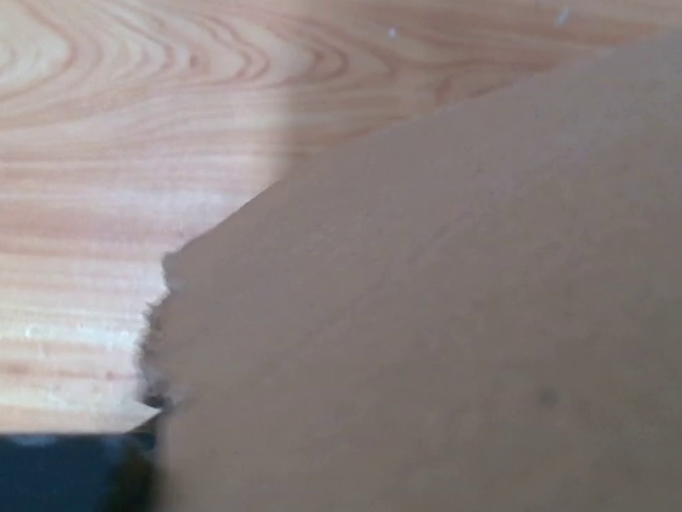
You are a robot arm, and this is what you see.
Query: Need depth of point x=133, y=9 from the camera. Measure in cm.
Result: 21.4cm
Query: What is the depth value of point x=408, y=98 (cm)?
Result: 22.9cm
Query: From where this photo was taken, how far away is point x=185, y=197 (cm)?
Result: 22.9cm
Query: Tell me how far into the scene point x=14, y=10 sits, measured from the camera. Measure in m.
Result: 0.210m
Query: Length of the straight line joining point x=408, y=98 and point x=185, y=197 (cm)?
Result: 9.3cm
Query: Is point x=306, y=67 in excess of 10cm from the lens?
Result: yes
